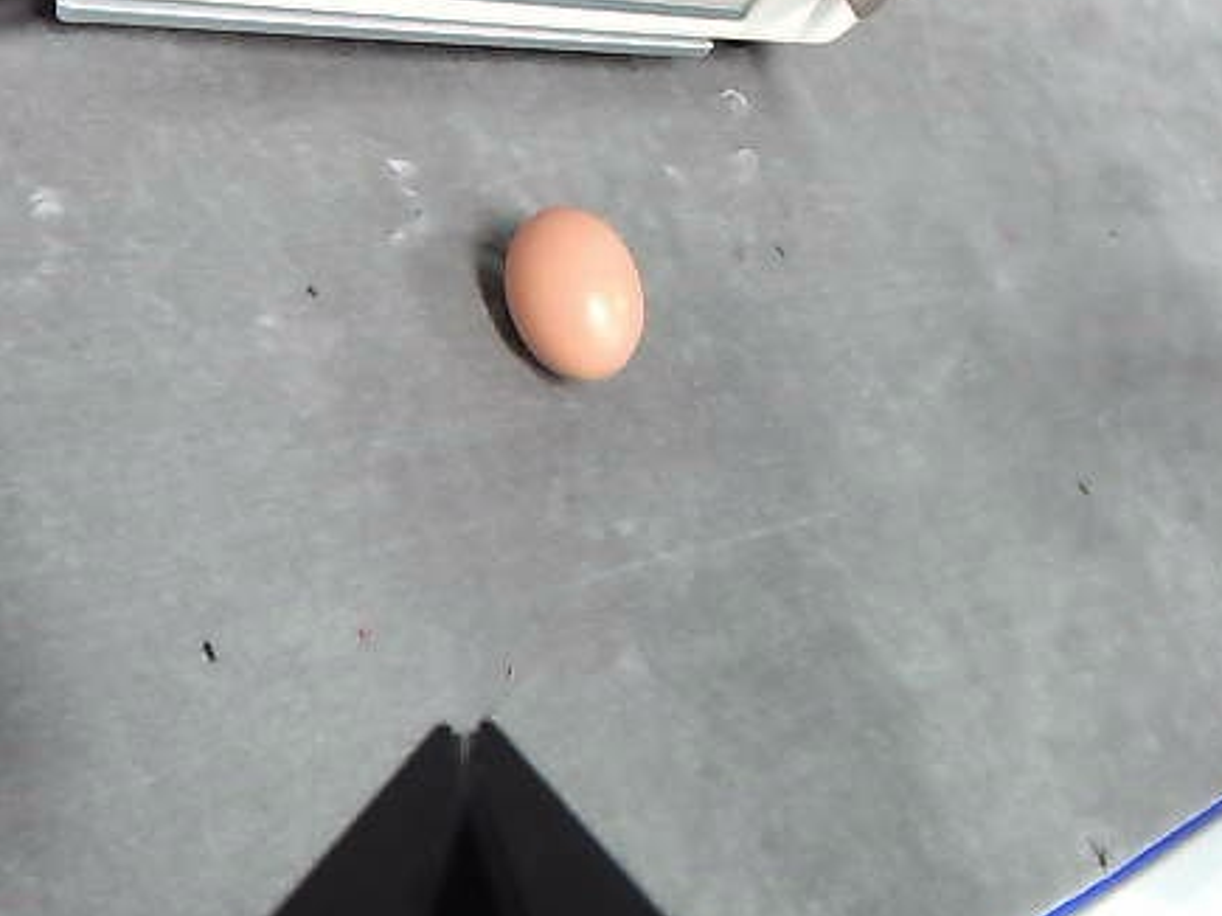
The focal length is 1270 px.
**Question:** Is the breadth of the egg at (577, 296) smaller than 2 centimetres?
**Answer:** no

